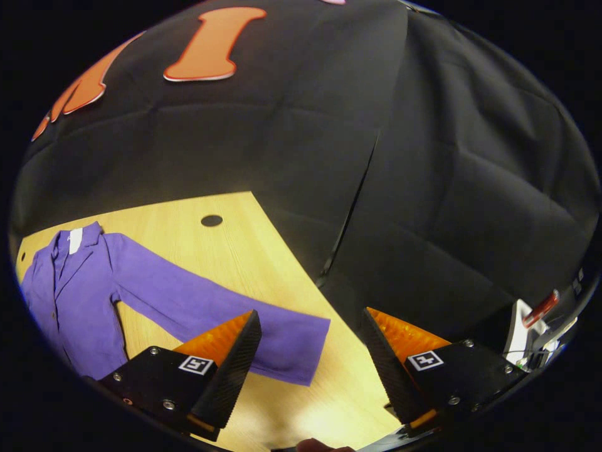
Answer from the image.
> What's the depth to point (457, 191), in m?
0.434 m
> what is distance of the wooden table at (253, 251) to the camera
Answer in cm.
41.1 cm
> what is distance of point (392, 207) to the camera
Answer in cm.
60.9 cm
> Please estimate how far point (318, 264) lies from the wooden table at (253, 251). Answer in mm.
629 mm
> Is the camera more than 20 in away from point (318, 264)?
yep
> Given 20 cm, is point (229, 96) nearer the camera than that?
nope
